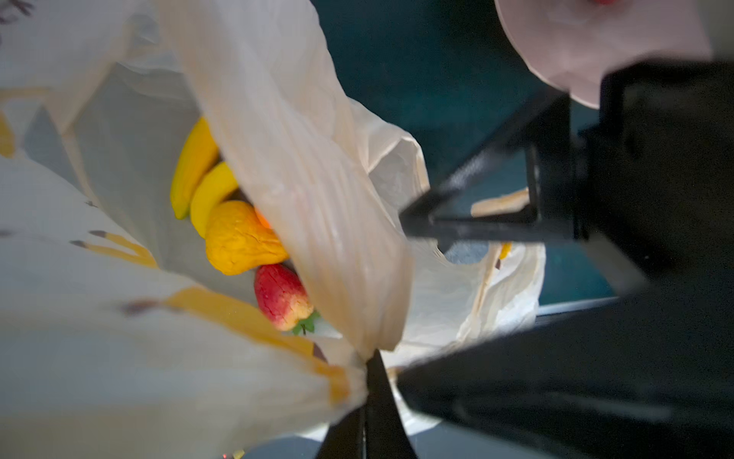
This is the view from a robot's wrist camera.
Prompt: Is the distance from the camera to point column 380, row 82 smaller than the distance from the camera to point column 315, row 444?
1) No 2) Yes
Response: 2) Yes

Prompt: For my depth test, please say which of point column 194, row 206 and point column 459, row 172 is the farther object.
1) point column 194, row 206 2) point column 459, row 172
Response: 1) point column 194, row 206

Prompt: Need the farther of point column 340, row 434 and point column 557, row 67 from the camera.
1) point column 340, row 434 2) point column 557, row 67
Response: 2) point column 557, row 67

Prompt: Has point column 478, row 160 got more than 6 cm of space between it and the camera?
1) Yes 2) No
Response: 1) Yes

